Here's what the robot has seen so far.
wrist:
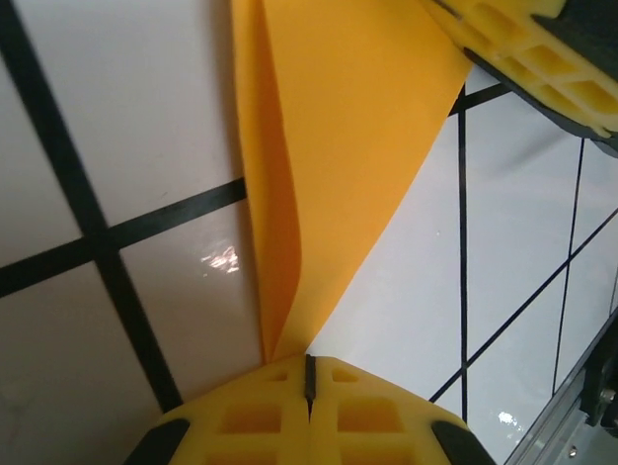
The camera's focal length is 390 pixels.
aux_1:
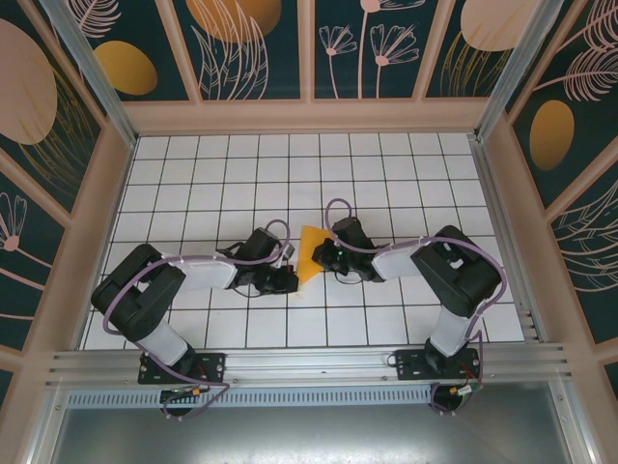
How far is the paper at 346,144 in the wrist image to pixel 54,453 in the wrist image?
7.8 centimeters

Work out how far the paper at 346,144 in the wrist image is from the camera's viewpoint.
8.5 centimeters

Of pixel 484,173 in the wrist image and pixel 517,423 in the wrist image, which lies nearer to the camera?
pixel 484,173 in the wrist image

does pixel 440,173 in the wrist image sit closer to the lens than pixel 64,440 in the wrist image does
no

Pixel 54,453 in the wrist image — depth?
6.3 centimeters

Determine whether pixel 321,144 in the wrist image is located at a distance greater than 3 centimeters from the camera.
yes

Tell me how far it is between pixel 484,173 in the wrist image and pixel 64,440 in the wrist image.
13.1 centimeters

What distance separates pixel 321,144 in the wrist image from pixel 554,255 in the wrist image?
16.5 centimeters

